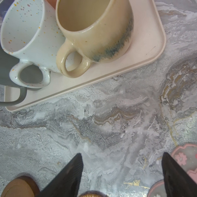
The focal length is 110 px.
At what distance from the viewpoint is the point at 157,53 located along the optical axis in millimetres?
166

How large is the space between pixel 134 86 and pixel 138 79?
0.043ft

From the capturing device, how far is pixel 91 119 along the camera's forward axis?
8.44 inches

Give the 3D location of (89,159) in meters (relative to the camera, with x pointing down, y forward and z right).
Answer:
(0.101, 0.204, -0.013)

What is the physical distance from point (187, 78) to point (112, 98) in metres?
0.123

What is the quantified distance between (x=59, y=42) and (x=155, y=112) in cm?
17.6

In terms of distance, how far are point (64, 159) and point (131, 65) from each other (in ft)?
0.674

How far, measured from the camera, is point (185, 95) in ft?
0.461

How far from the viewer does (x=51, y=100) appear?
0.270m

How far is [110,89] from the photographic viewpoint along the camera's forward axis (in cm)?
20.3

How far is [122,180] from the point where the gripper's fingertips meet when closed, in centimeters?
10.7

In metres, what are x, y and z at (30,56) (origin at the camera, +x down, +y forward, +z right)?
(-0.055, 0.178, -0.092)

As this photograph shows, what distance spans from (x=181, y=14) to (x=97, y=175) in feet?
0.945

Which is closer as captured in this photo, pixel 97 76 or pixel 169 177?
pixel 169 177

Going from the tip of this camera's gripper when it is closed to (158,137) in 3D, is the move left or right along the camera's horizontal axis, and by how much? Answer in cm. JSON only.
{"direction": "right", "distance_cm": 7.2}

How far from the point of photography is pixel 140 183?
0.158 m

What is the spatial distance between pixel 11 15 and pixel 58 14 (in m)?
0.096

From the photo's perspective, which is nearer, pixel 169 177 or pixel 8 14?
pixel 169 177

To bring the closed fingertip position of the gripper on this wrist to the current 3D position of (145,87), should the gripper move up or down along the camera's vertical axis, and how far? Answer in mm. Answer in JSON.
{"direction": "up", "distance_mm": 66}

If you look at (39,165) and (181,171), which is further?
(39,165)

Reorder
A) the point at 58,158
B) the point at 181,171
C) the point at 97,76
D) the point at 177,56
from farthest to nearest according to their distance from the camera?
1. the point at 58,158
2. the point at 97,76
3. the point at 177,56
4. the point at 181,171

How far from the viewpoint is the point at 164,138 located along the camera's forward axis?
148mm

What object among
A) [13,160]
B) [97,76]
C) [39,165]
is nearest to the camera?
[97,76]

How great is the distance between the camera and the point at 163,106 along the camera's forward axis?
6.09 inches

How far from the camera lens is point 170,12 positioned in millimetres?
166

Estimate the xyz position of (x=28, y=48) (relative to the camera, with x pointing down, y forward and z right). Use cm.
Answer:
(-6.1, 16.5, -8.8)

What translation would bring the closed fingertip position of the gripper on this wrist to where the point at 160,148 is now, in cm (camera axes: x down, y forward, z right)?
(2.1, 5.6, 7.2)
